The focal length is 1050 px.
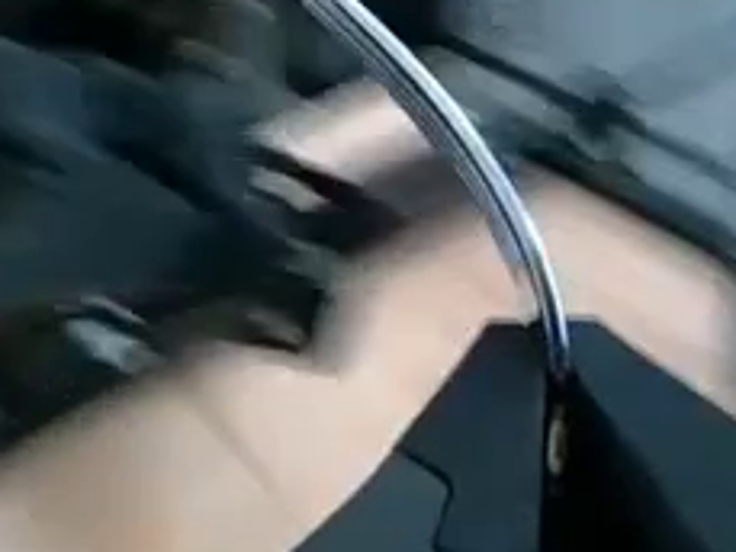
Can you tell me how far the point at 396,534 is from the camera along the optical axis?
6.3cm

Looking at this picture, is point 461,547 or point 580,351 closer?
point 461,547

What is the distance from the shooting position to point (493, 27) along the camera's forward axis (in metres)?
2.817

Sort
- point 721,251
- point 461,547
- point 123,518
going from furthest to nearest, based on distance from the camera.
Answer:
1. point 721,251
2. point 123,518
3. point 461,547

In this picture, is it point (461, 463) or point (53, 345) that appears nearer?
point (461, 463)

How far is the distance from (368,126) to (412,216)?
121 mm

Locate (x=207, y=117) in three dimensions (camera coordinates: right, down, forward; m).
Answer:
(-0.039, -0.040, 0.259)

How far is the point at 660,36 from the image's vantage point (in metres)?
2.668

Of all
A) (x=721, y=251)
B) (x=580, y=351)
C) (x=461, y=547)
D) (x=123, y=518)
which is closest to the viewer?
(x=461, y=547)

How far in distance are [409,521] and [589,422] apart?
24 mm

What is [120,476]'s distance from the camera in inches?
21.72

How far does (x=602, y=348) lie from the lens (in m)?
0.095

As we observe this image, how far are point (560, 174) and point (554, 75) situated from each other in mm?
1903

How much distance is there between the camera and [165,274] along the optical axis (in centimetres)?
23.3

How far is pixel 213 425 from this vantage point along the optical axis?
0.572 m

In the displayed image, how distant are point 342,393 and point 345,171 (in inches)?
8.11

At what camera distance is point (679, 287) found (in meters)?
0.618

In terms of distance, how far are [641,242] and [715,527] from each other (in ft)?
2.015

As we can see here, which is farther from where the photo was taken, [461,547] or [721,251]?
[721,251]

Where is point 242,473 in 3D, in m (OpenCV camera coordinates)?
(-0.062, 0.099, 0.543)

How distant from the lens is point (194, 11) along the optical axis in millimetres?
289

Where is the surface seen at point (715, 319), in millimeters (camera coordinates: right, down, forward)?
(202, 25, 592)

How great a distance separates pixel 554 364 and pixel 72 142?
5.79 inches
